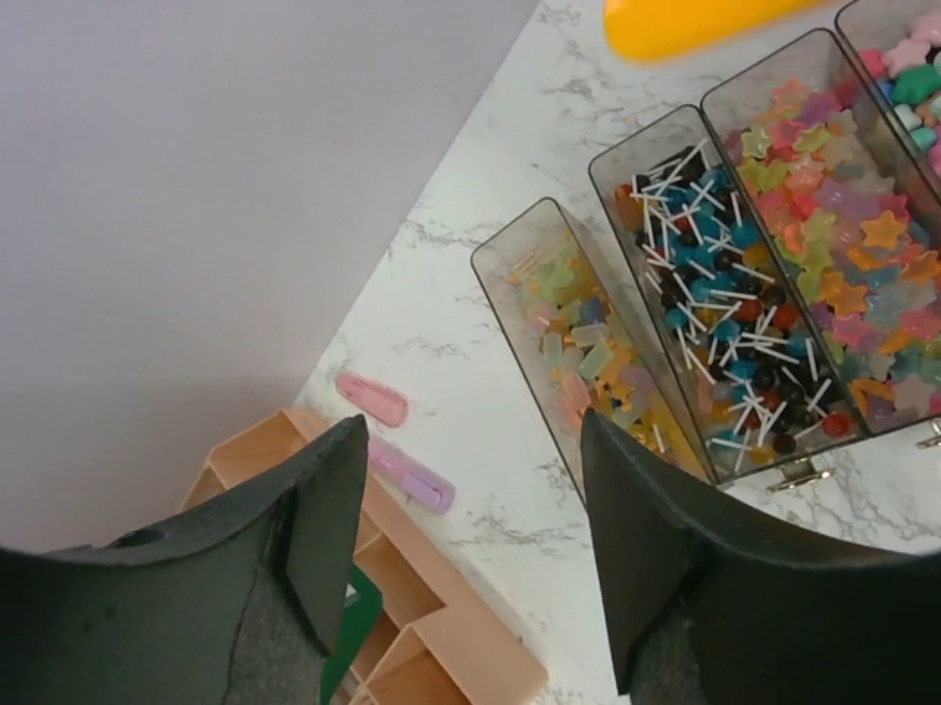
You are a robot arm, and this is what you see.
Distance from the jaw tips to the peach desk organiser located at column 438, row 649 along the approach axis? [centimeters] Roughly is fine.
Looks like 1 cm.
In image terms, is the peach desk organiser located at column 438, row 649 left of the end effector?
yes
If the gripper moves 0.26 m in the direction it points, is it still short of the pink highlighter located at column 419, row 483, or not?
no
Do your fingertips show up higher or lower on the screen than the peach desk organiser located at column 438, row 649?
In the picture, the fingertips appear higher than the peach desk organiser located at column 438, row 649.
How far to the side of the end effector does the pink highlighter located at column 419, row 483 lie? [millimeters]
For the pink highlighter located at column 419, row 483: 48 mm to the left.
